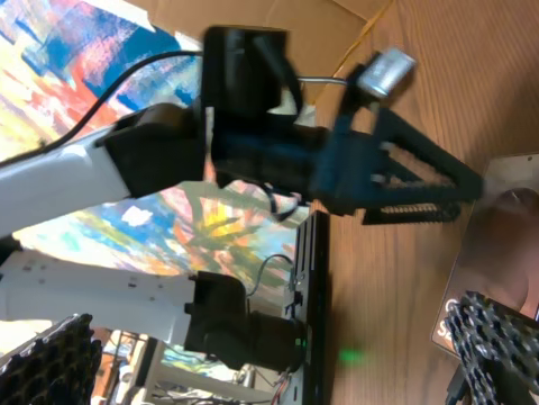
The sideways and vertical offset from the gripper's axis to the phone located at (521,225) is 189 mm right and 54 mm down.
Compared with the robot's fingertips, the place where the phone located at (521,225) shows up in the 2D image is higher.
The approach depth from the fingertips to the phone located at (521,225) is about 161 mm.
